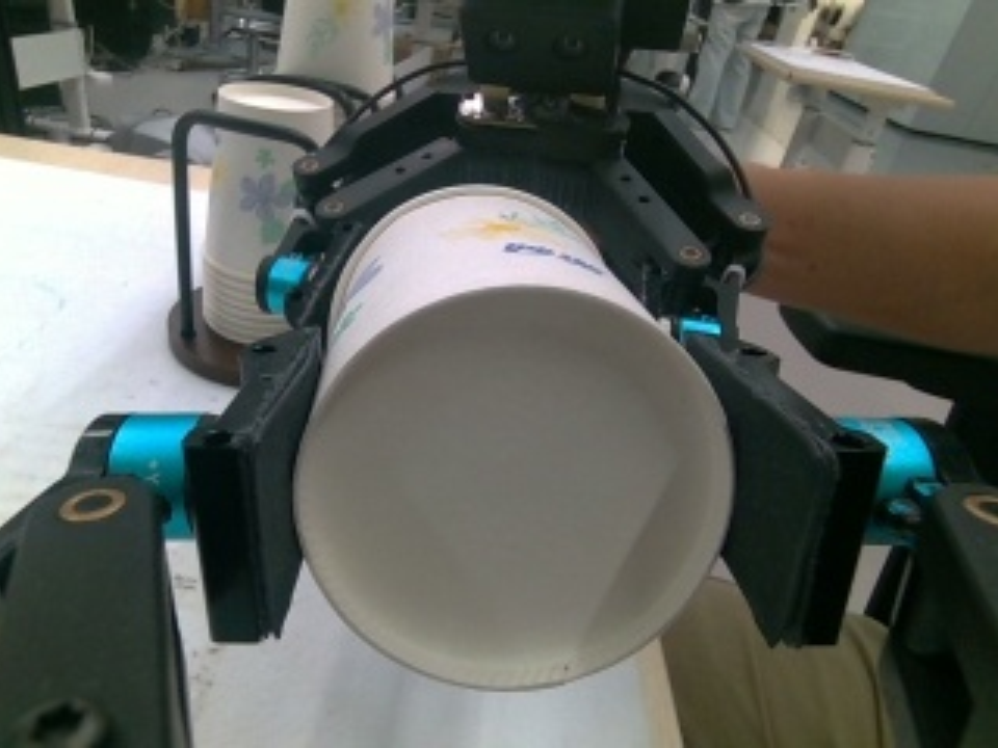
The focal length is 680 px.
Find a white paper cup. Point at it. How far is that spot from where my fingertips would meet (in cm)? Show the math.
Where the fingertips would meet: at (497, 418), depth ≈ 11.4 cm
White paper cup: at (516, 484), depth ≈ 8.6 cm
Ahead = object depth - fingertip depth = 8.6 - 11.4 = -2.8 cm
Right of the fingertips ≈ 0.0 cm
Down from the fingertips ≈ 0.7 cm
Straight-line distance = √(ahead² + right² + down²) = √((-2.8)² + 0.0² + 0.7²) = 2.9 cm
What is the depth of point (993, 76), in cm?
309.9
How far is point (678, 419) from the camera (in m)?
0.084
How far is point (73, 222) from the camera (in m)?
0.477
